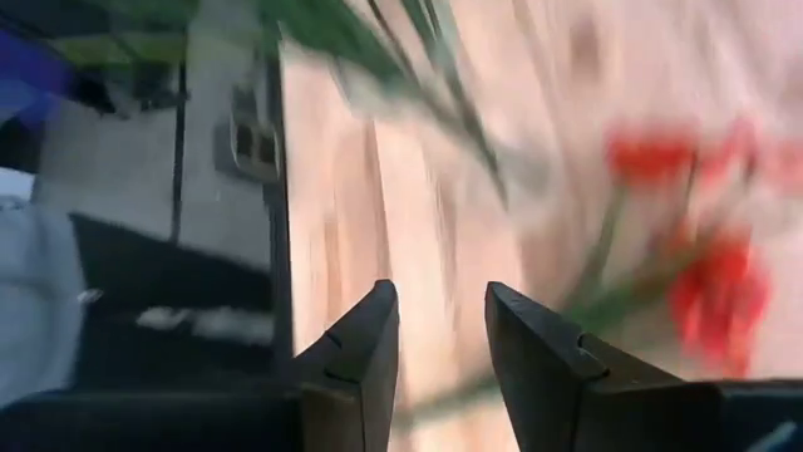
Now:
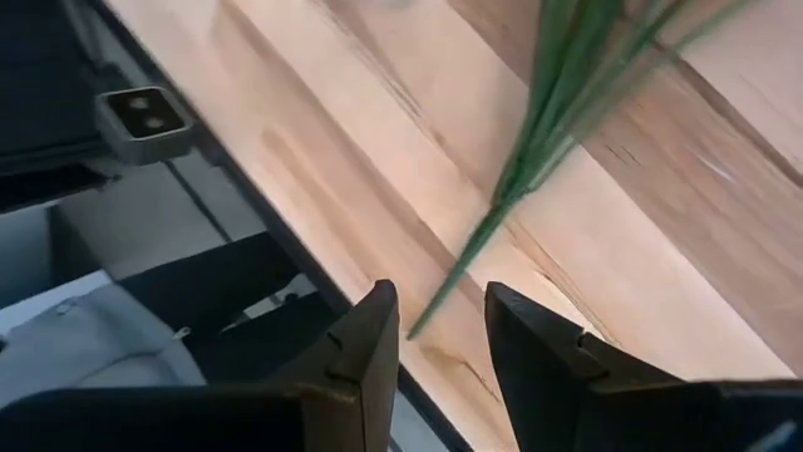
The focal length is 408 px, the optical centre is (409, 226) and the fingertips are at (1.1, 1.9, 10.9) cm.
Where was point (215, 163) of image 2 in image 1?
[269, 207]
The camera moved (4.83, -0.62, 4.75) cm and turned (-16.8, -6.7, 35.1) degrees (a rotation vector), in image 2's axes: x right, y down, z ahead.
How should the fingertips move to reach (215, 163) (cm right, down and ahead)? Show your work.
Match in image 1: (269, 207)
Lens distortion: small
Corrected for the turn = (269, 207) rotated by (16.8, 6.7, -35.1) degrees = (294, 164)
Shift in x = 294 - 215 = 79 px
Pixels from centre = 294 - 409 = -115 px
Depth = (focal length × move right - pixels from centre × move ahead) / shift = (408 × 4.83 - (-115) × 4.75) / 79 = (1970.64 - (-546.25)) / 79 = 2516.89 / 79 = 31.9 cm
Right of the camera = (x - centre x) × depth / focal length = (215 - 409) × 31.9 / 408 = -15.2 cm
Down from the camera = (y - centre y) × depth / focal length = (163 - 226) × 31.9 / 408 = -4.9 cm
From the fingertips = (right, down, depth) - fingertips = (-15.2, -4.9, 31.9) - (1.1, 1.9, 10.9) = (-16.3, -6.8, 21.0) cm
Is that point where the fingertips would close? no
